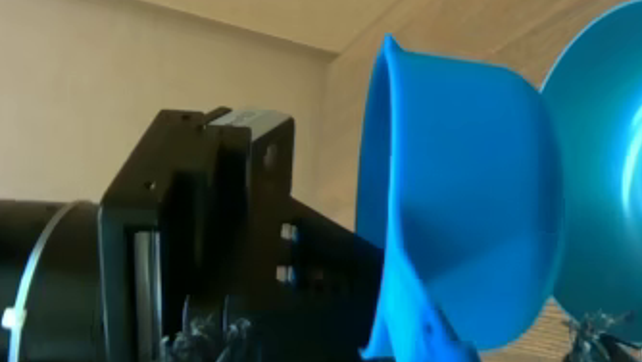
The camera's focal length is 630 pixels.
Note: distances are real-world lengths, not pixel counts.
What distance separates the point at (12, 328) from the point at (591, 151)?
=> Just about 30.8 centimeters.
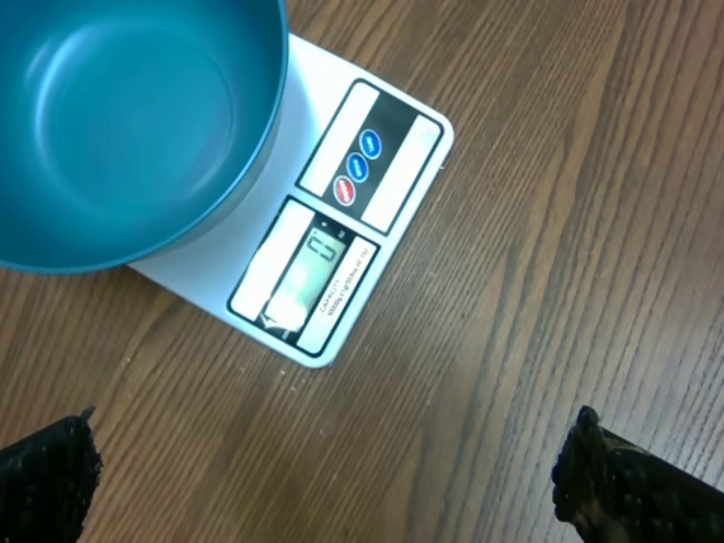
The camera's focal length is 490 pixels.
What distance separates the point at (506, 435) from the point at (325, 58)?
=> Just about 22.4 centimeters.
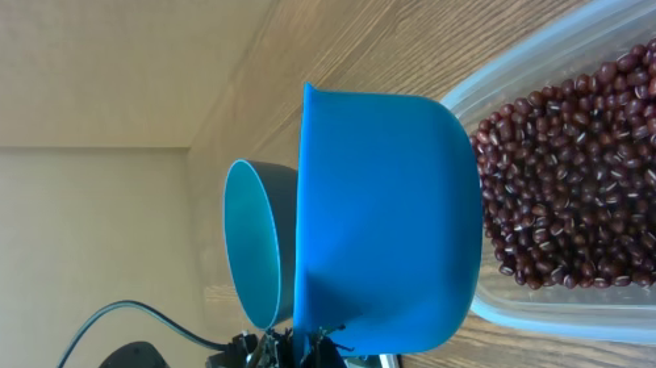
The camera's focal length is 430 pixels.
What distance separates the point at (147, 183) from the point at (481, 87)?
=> Just about 103.3 centimeters.
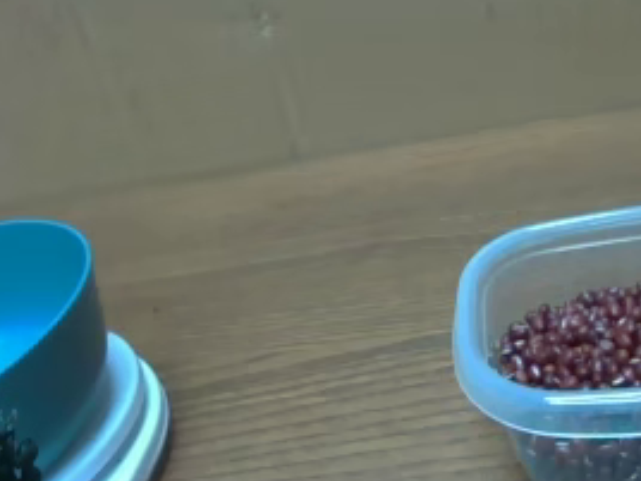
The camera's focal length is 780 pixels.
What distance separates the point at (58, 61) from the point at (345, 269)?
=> Just about 32.4 centimeters.
